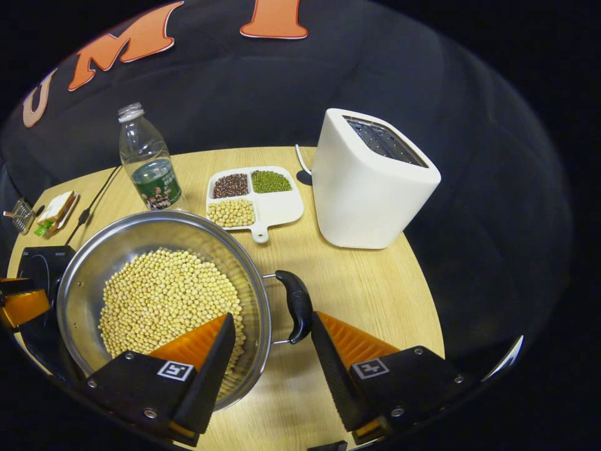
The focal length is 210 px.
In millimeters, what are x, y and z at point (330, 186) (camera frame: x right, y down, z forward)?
(39, -56, 259)

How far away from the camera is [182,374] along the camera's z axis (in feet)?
0.168

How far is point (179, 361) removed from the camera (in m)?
0.066

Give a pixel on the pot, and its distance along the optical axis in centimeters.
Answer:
(119,250), 19.1 centimeters

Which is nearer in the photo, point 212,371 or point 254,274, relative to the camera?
point 212,371

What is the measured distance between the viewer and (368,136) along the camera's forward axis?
0.287 m

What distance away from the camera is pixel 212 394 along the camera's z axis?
2.39 inches

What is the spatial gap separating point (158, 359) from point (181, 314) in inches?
6.15

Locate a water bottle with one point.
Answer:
(147, 160)

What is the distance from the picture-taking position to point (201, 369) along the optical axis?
0.063 m

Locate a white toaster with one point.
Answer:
[369,181]

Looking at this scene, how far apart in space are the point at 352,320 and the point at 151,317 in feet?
0.800

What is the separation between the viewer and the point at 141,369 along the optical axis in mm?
44

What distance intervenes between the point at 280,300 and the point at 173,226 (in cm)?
16.5

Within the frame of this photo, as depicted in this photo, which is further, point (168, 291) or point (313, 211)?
point (313, 211)

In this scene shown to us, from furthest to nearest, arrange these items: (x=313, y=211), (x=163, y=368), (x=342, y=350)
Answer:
1. (x=313, y=211)
2. (x=342, y=350)
3. (x=163, y=368)

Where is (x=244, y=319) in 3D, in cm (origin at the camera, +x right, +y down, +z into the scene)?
(-5.6, 11.1, 18.9)

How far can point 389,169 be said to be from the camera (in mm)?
184

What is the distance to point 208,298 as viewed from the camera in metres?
0.205

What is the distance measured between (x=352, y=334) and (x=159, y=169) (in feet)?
0.855
